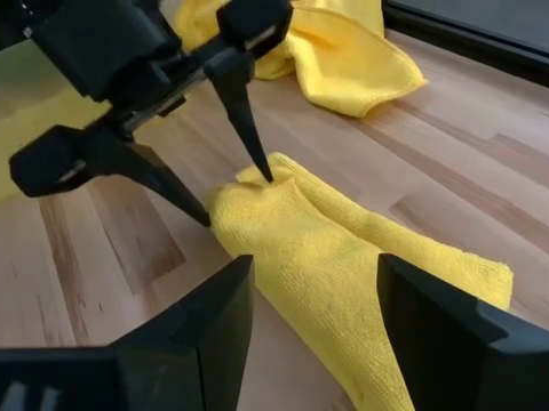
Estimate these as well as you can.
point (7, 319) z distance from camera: 27.0 cm
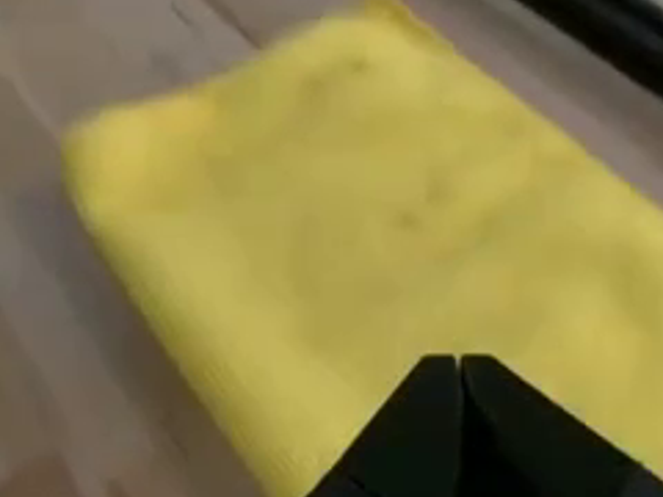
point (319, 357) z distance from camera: 28.2 cm
